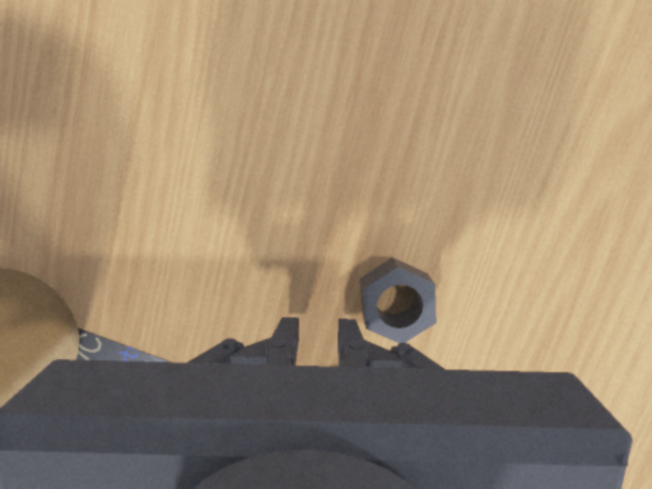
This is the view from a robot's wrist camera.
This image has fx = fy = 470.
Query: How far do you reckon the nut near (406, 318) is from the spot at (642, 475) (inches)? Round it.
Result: 5in
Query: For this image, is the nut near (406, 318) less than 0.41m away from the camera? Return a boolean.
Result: true
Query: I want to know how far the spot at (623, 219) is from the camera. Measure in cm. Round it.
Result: Close to 18cm.
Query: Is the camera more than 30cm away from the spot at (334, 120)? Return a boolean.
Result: false
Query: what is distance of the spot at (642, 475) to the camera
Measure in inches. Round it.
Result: 8in, roughly.
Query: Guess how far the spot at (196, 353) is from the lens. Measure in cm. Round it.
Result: Approximately 19cm.
